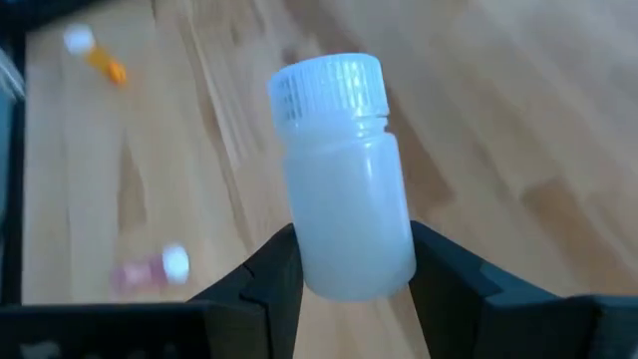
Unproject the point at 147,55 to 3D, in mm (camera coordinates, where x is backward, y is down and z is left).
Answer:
(-397, -155, 222)

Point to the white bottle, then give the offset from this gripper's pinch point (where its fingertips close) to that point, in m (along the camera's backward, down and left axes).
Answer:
[344,179], offset (0.027, -0.019, 0.006)

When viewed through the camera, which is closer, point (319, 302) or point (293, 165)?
point (293, 165)

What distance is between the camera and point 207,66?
37.2cm

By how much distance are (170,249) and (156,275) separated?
0.98 inches

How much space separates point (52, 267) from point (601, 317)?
0.40m

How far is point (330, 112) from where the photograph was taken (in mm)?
81

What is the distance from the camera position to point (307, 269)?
0.09m

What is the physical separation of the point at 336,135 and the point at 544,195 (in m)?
0.25

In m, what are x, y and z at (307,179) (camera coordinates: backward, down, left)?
(-0.085, 0.000, 0.005)

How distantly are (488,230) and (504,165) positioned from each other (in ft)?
0.20

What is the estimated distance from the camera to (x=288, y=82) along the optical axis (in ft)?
0.28

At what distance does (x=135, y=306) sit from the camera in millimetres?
35

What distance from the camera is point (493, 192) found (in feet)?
0.87

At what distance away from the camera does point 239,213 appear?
11.53 inches

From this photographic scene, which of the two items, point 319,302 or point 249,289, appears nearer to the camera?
point 249,289

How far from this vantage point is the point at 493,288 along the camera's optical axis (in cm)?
6.2

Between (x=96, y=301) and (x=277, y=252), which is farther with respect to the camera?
(x=96, y=301)
